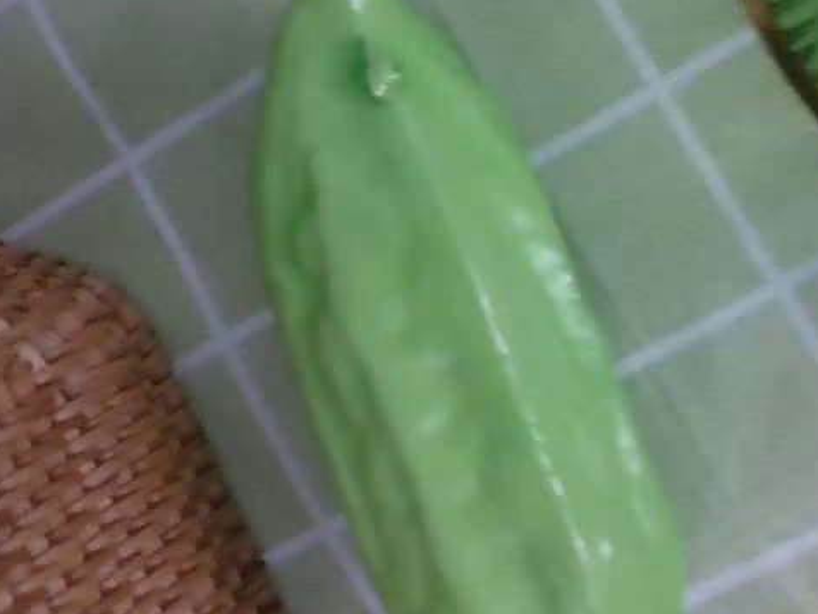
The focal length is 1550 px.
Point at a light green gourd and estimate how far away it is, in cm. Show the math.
Location: (497, 487)
Edge pixels: (303, 389), (577, 282)
Size in the image = √((577 - 303)² + (389 - 282)²) = 294 px
Real size ≈ 4.8 cm
Distance from the camera = focal length × real size / size in the image = 1550 × 4.8 / 294 = 25.3 cm
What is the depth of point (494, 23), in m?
0.283
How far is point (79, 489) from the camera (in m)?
0.245
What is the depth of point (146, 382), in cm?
28.4
